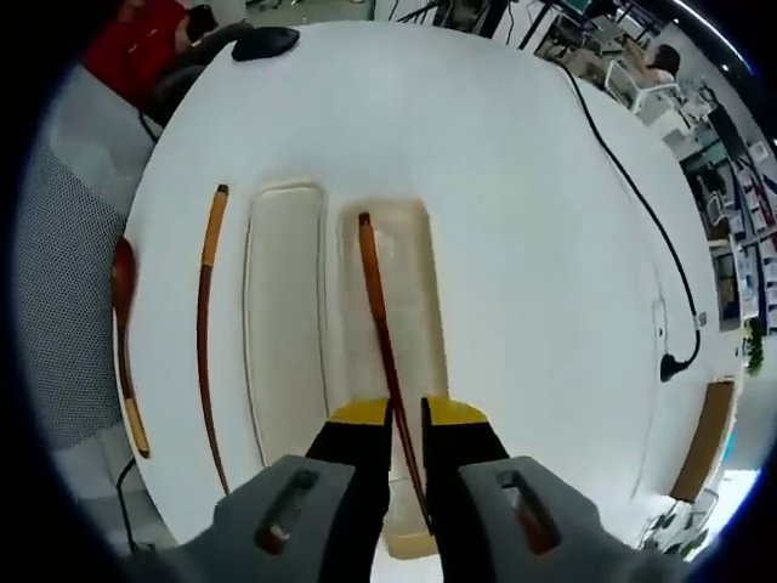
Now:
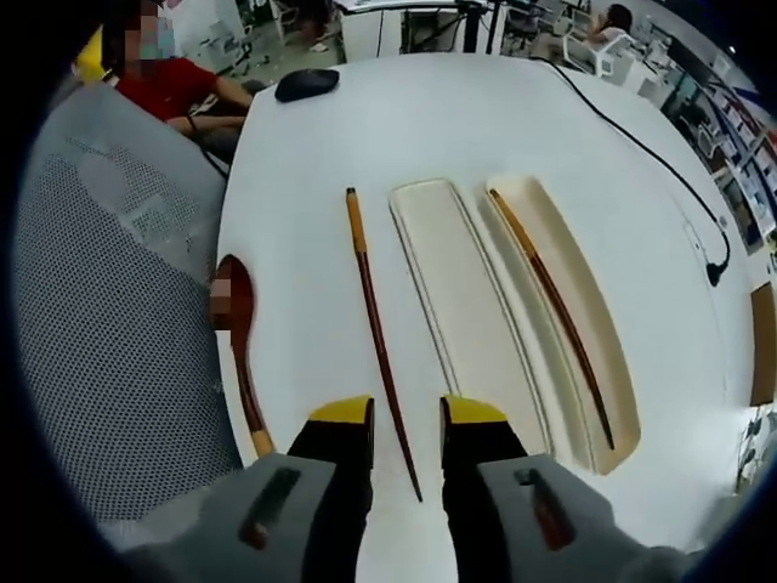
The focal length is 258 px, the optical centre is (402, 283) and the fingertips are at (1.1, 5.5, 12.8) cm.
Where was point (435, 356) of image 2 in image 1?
[242, 386]
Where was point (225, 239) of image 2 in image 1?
[135, 209]
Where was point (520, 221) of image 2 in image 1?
[380, 265]
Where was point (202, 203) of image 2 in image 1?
[134, 156]
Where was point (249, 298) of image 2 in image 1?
[130, 279]
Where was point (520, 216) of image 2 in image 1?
[383, 259]
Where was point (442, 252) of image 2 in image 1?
[277, 281]
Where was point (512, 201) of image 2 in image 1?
[385, 235]
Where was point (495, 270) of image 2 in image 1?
[327, 320]
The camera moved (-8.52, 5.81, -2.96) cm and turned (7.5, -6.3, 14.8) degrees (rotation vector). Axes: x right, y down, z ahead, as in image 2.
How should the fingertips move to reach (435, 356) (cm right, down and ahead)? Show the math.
Match in image 1: (242, 386)
Lens distortion: too large to triangulate
Depth ≈ 15.7 cm
Right of the camera ≈ 2.1 cm
Down from the camera ≈ 4.6 cm
From the fingertips = (right, down, depth) - fingertips = (2.1, 4.6, 15.7) - (1.1, 5.5, 12.8) = (1.0, -0.9, 2.9) cm
Would closing now pinch that exact spot? no
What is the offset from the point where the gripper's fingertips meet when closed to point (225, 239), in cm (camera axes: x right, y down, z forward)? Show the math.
Match in image 1: (135, 209)
Lens distortion: too large to triangulate
Depth ≈ 19.5 cm
Right of the camera ≈ -16.5 cm
Down from the camera ≈ -4.1 cm
From the fingertips = (right, down, depth) - fingertips = (-16.5, -4.1, 19.5) - (1.1, 5.5, 12.8) = (-17.6, -9.6, 6.7) cm
Would closing now pinch that exact spot? no
